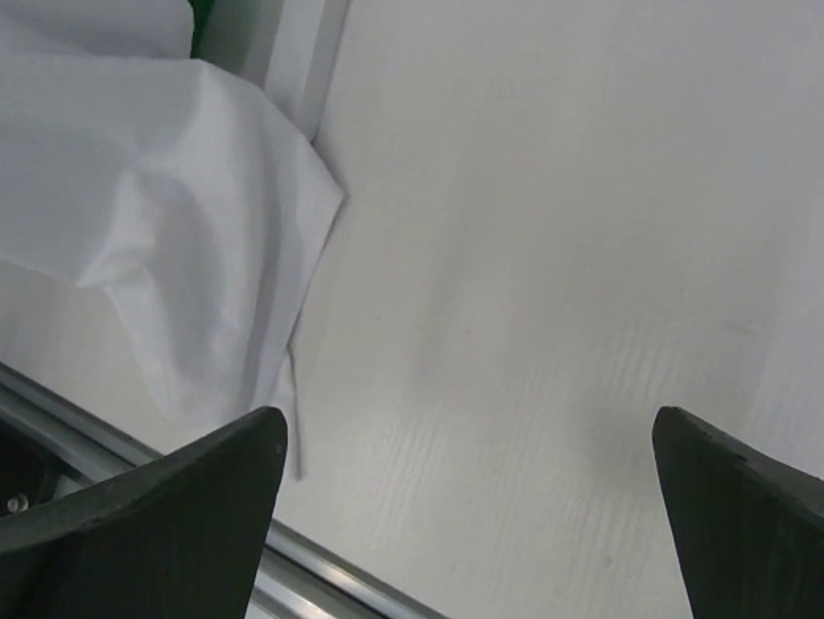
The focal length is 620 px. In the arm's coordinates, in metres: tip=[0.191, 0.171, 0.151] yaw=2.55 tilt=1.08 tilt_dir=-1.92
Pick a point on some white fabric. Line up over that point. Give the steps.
White fabric: pixel (144, 179)
Spot straight below the gripper: (602, 424)
Offset right in the picture ≈ -0.228 m
Offset up in the picture ≈ 0.128 m
Picture right, in the arm's axes = (cos(yaw), sin(yaw)) = (cos(2.55), sin(2.55)) = (-0.830, 0.558)
Picture up, in the arm's axes = (-sin(yaw), cos(yaw)) = (-0.558, -0.830)
Move = offset right * picture right + offset up * picture up = -0.228 * (-0.830, 0.558) + 0.128 * (-0.558, -0.830) = (0.118, -0.233) m
New position = tip + move = (0.191, 0.171) + (0.118, -0.233) = (0.309, -0.062) m
Distance to move = sqrt(0.118^2 + (-0.233)^2) = 0.261 m
Lined up before the move (within 0.02 m)? 0.261 >= 0.02, so no
